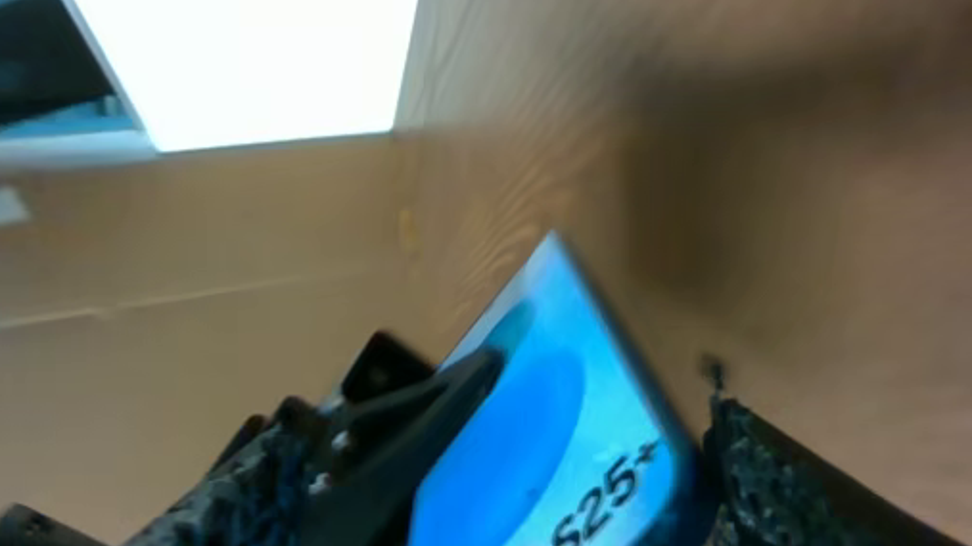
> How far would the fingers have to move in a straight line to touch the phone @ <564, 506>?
The fingertips are 0.6 in from the phone @ <564, 506>.
